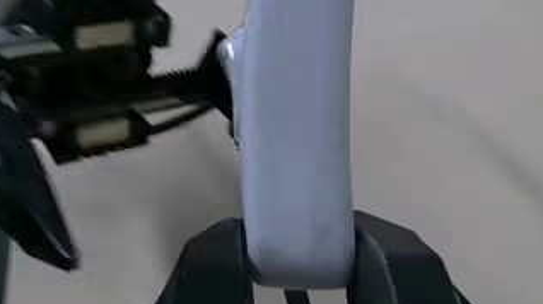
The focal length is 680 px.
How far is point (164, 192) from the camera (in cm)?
32.9
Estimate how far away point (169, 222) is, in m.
0.314
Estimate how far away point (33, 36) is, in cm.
20.8
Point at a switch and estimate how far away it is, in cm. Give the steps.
Position in the image: (297, 72)
Opposite edges: (233, 78), (349, 82)
Span in the image = √((349 − 233)² + (82 − 78)²) = 116 px
Actual span ≈ 1.6 cm
Distance from the camera = focal length × actual span ÷ span in the image = 680 × 1.6 ÷ 116 = 9.4 cm
